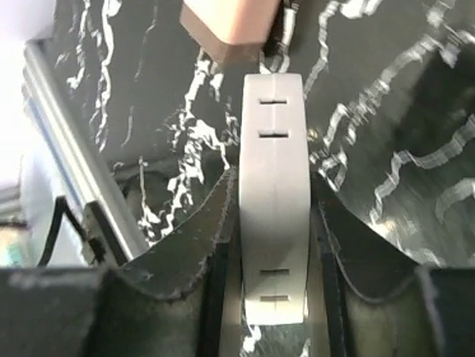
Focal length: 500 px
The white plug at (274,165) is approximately 1.6 centimeters in width.
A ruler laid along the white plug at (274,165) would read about 6.7 centimeters.
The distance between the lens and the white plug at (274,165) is 12.1 centimeters.
